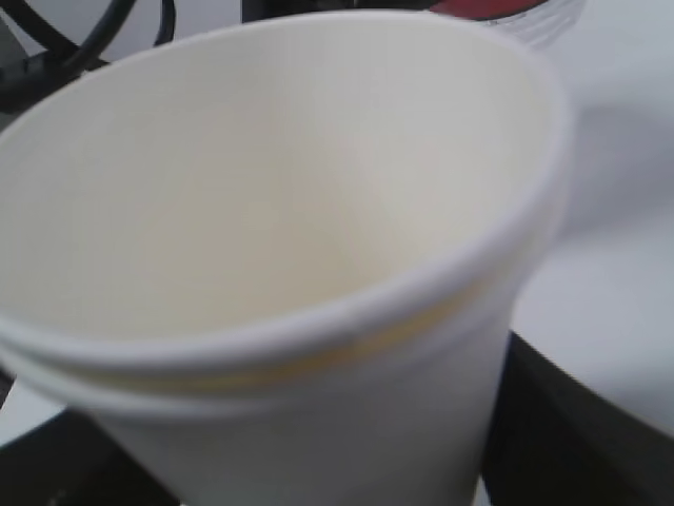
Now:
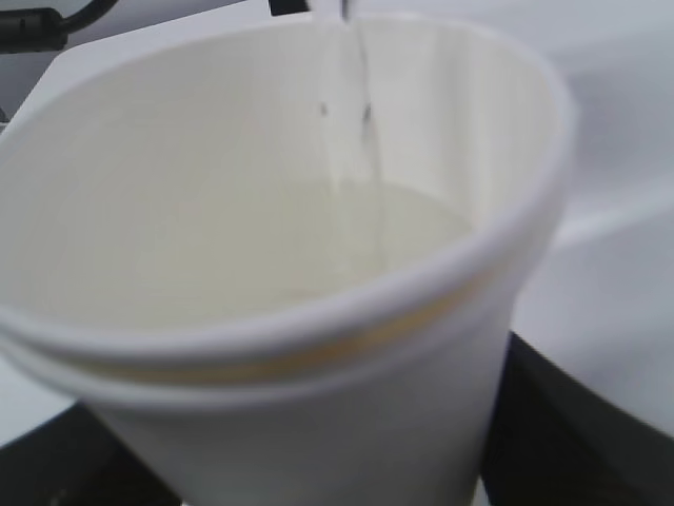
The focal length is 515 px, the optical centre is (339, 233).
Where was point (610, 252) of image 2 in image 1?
out of view
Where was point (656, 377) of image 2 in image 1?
out of view
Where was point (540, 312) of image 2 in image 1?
[631, 291]
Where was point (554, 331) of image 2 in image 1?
[648, 308]
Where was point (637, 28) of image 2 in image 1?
out of view
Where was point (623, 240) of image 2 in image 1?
out of view
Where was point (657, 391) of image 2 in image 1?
out of view
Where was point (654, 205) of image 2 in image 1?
out of view
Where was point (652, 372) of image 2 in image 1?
out of view
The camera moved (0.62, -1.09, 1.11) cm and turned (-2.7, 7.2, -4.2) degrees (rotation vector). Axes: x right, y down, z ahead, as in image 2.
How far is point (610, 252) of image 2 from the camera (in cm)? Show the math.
In image 1: out of view, so can't triangulate
Depth ~ 21.9 cm
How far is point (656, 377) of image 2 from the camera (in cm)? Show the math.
In image 1: out of view, so can't triangulate
Depth ~ 17.3 cm
